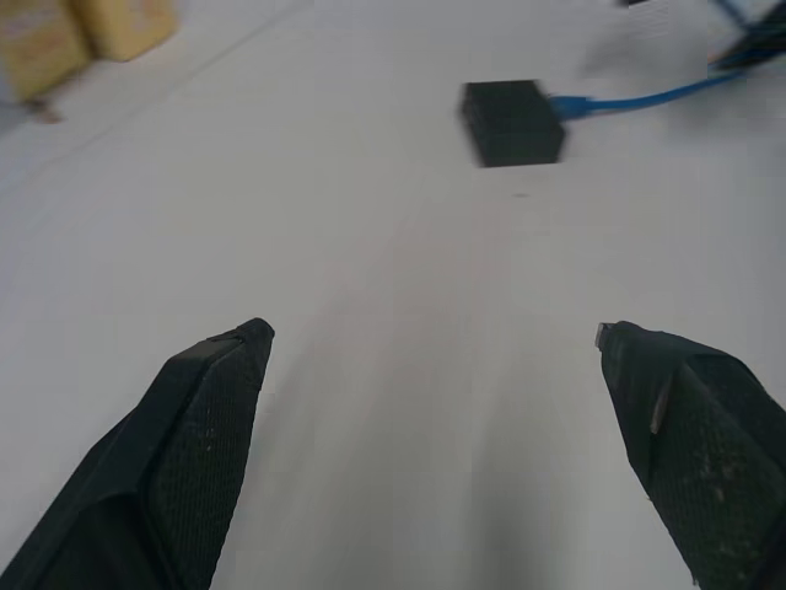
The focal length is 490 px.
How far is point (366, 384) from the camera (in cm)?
16.4
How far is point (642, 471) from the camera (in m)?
0.084
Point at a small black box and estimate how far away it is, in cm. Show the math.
Pixel: (513, 125)
Edge pixels: (466, 126), (559, 120)
Size in pixels = √((559 - 466)² + (126 - 120)²) = 93 px
Physical size ≈ 4.8 cm
Distance = focal length · physical size / size in pixels = 490 · 4.8 / 93 = 25.3 cm
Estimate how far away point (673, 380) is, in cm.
7.4
